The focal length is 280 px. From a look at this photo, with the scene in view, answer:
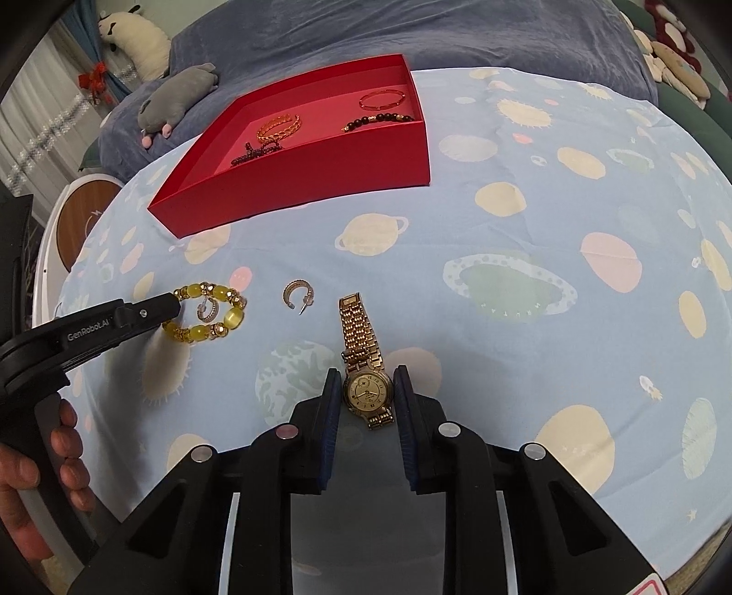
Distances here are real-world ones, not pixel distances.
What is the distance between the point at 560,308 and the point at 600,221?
0.083m

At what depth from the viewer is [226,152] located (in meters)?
0.291

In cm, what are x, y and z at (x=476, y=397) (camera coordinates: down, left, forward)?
(3.9, -4.7, 11.3)

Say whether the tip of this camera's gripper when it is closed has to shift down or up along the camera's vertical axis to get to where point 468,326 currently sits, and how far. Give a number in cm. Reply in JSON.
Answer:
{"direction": "up", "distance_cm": 2.8}

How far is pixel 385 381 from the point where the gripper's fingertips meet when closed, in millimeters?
13

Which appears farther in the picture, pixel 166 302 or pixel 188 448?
pixel 166 302

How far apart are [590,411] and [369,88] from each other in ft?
1.323

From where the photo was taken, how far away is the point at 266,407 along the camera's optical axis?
133mm

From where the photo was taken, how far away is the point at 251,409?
134 mm

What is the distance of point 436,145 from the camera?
0.201m

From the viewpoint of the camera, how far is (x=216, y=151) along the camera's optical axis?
0.892ft

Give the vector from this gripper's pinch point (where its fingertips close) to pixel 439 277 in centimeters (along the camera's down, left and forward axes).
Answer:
(-5.3, -3.6, 1.5)

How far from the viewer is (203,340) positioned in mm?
163

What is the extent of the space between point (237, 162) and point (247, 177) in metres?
0.115

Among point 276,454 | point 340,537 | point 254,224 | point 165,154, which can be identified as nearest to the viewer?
point 276,454

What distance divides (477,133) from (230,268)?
23.2cm

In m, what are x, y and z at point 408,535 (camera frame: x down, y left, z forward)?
(0.096, -0.017, 0.091)

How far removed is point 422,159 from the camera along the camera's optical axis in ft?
0.520

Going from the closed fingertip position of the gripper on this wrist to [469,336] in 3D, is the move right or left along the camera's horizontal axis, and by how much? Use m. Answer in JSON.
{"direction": "right", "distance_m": 0.046}

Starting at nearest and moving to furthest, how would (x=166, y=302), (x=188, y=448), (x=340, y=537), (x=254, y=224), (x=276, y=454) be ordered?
1. (x=276, y=454)
2. (x=340, y=537)
3. (x=188, y=448)
4. (x=166, y=302)
5. (x=254, y=224)

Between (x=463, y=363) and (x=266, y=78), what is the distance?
1.046 meters

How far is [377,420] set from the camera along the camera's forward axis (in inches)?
4.57

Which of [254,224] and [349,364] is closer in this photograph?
[349,364]

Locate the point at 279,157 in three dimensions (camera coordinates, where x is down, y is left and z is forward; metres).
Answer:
(-0.097, 0.057, 0.159)

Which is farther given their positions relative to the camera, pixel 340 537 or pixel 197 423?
pixel 197 423

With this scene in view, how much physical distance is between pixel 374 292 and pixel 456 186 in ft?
0.315

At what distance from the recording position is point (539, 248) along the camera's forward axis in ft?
0.451
